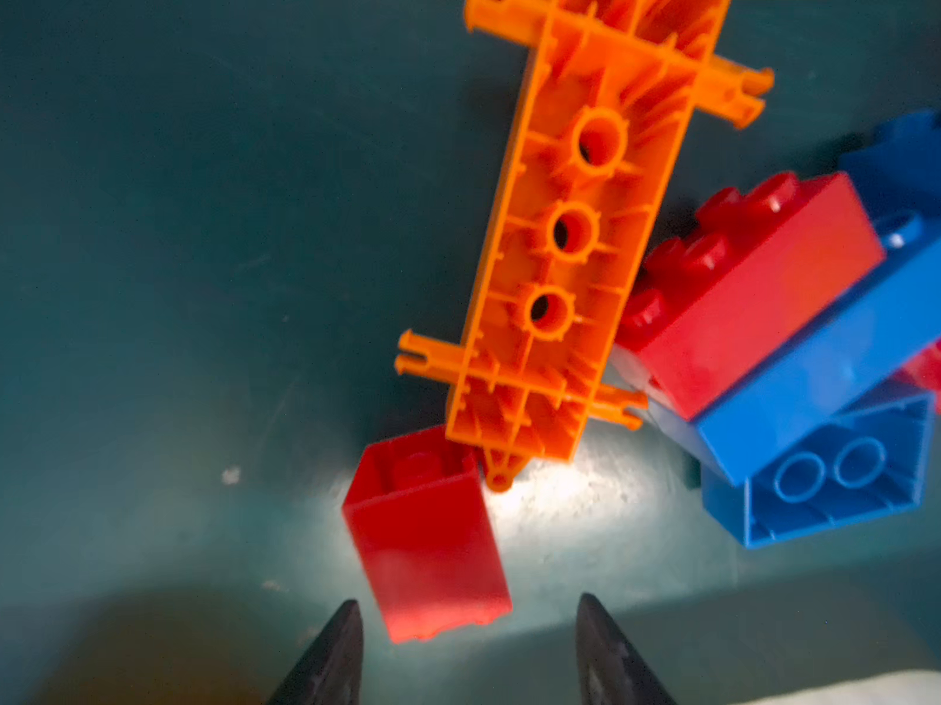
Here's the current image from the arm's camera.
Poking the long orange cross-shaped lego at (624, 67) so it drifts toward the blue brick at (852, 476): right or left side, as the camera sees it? left
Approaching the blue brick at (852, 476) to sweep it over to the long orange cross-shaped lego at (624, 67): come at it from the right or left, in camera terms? right
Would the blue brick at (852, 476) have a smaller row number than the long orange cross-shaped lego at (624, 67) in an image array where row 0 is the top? no
